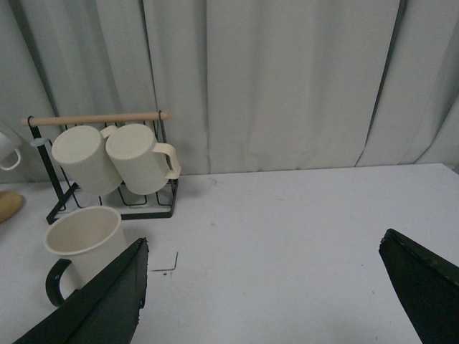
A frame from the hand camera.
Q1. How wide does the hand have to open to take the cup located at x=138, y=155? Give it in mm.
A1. Somewhere near 84 millimeters.

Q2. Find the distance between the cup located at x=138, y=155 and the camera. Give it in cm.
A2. Maybe 42.1 centimeters.

